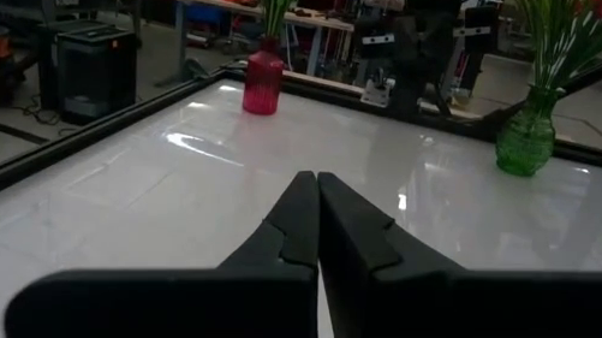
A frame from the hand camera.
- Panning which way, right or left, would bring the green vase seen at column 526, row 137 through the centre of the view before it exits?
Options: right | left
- right
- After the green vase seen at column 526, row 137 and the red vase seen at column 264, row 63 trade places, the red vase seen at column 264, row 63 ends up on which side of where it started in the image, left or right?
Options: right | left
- right
